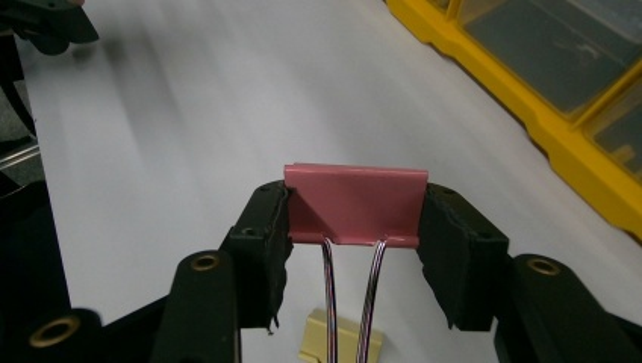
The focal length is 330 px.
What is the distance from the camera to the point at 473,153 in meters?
0.232

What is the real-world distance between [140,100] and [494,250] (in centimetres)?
30.5

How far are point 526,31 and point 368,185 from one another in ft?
0.626

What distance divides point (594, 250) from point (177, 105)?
0.316m

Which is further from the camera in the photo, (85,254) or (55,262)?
(55,262)

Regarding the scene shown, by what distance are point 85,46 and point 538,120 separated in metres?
0.401

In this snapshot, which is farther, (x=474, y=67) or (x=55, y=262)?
(x=55, y=262)

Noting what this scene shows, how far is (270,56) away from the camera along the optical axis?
0.291m

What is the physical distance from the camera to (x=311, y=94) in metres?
0.268

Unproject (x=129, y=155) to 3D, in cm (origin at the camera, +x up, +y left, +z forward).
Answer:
(2.1, 15.3, 26.2)

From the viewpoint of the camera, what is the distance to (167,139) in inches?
10.43

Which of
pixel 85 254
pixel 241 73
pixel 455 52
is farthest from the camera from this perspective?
pixel 241 73

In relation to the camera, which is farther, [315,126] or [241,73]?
[241,73]

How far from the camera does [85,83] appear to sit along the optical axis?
0.300 metres

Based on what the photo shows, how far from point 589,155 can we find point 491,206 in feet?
0.207

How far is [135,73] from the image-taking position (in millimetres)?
299

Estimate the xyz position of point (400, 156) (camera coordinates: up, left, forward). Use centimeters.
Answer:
(1.8, -5.7, 23.7)

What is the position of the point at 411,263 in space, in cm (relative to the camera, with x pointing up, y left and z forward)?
(-5.2, -5.6, 20.5)

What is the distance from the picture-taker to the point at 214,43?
1.001 feet

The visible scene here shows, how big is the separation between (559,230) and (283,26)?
273mm

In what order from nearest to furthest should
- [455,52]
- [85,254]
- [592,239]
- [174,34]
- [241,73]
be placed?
[592,239], [85,254], [455,52], [241,73], [174,34]

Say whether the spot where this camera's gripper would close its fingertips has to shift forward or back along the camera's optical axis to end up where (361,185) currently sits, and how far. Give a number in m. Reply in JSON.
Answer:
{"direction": "back", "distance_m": 0.028}

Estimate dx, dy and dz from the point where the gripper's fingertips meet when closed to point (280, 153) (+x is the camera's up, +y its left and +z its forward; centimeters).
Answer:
(2.8, 3.9, 13.6)

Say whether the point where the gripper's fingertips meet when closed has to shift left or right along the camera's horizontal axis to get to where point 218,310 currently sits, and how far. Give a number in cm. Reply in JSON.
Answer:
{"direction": "left", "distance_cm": 2.4}

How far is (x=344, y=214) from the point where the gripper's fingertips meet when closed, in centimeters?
2.6

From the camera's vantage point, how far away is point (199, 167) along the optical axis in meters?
0.251

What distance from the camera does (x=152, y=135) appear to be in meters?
0.268
